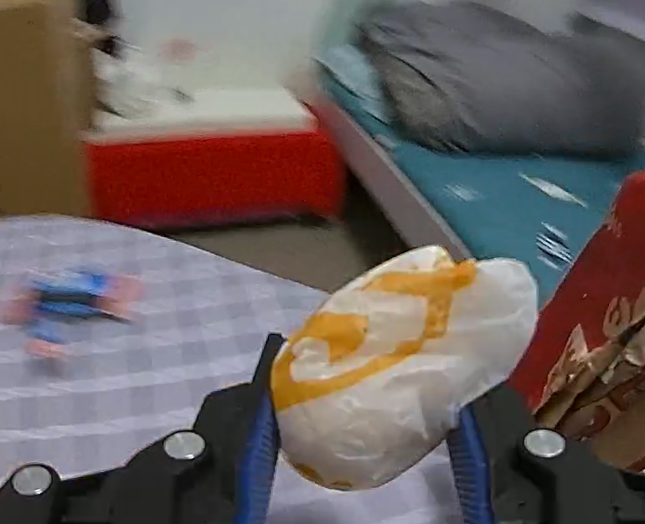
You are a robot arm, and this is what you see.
Let me check the distance from pixel (22,398) to pixel (169,249). In cm, please. Digits only. 17.8
Of the two, pixel (523,219) and pixel (112,379), which is closest to the camera? pixel (112,379)
How far into the scene is pixel (270,295), counting from the camera in cm? Digits only. 38.0
Which one is less deep in the scene, pixel (169,249) or pixel (435,103)? pixel (169,249)
